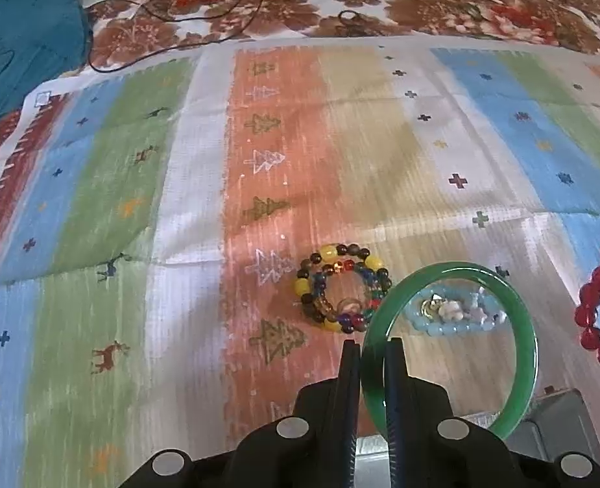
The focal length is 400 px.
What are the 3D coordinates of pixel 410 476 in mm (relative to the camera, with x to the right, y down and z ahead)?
(19, 44, 64)

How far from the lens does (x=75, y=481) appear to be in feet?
0.711

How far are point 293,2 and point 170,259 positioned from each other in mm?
604

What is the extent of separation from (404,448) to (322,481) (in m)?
0.018

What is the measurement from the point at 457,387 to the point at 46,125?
650 mm

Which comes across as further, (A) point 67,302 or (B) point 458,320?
(A) point 67,302

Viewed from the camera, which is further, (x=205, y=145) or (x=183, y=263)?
(x=205, y=145)

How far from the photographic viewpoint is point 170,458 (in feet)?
0.218

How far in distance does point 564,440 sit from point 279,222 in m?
0.285

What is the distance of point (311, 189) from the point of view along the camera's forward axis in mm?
380

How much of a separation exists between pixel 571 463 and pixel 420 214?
30.8 cm

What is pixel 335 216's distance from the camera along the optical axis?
0.356 metres

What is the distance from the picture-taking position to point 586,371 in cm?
23.5

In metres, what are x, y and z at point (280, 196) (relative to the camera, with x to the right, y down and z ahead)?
(-0.019, -0.045, 0.377)

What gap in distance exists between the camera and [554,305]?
0.913ft

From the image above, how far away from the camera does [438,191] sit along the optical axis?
365mm

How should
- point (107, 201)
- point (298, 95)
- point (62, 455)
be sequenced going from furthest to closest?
point (298, 95) > point (107, 201) > point (62, 455)

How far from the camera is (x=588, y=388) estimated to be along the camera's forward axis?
0.227 metres

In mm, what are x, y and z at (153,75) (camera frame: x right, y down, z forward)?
(-237, -258, 554)

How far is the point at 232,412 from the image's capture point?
0.250m

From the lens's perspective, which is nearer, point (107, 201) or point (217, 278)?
point (217, 278)

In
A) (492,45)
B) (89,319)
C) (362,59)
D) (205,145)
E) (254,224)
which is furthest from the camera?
(492,45)

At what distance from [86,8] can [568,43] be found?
43.40 inches
